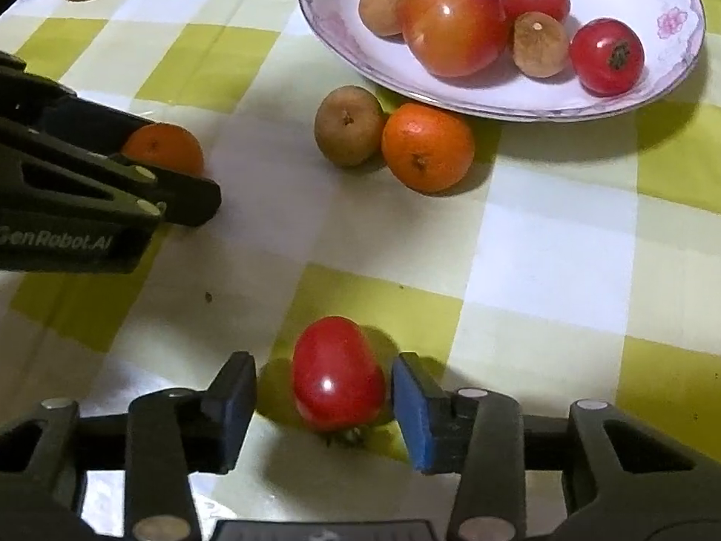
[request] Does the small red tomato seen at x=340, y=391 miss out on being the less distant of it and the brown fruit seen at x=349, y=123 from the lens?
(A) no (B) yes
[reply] A
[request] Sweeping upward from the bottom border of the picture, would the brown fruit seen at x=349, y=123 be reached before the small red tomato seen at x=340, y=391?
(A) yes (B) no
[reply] B
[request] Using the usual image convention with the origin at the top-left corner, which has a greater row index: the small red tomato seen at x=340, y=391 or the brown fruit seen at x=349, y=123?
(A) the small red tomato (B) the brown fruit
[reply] A
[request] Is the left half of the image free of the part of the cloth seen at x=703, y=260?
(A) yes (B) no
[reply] A
